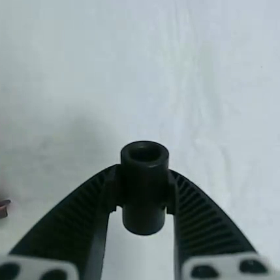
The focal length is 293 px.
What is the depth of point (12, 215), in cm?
17.7
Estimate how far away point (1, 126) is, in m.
0.180
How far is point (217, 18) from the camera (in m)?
0.183
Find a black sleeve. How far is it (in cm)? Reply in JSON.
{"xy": [144, 167], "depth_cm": 12.0}
